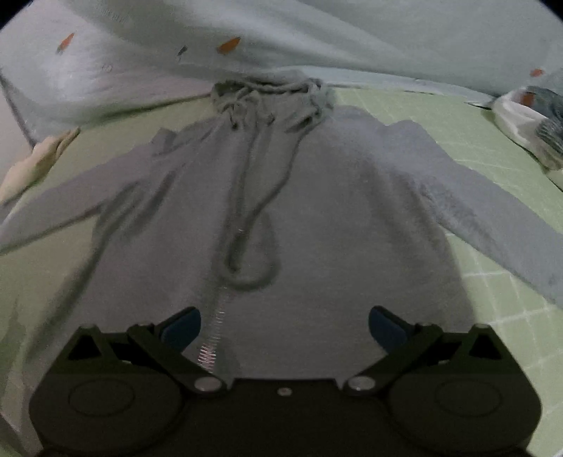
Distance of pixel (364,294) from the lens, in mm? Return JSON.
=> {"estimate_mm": 194}
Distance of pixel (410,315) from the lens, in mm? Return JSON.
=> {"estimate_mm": 179}
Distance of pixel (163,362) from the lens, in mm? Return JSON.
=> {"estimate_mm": 61}
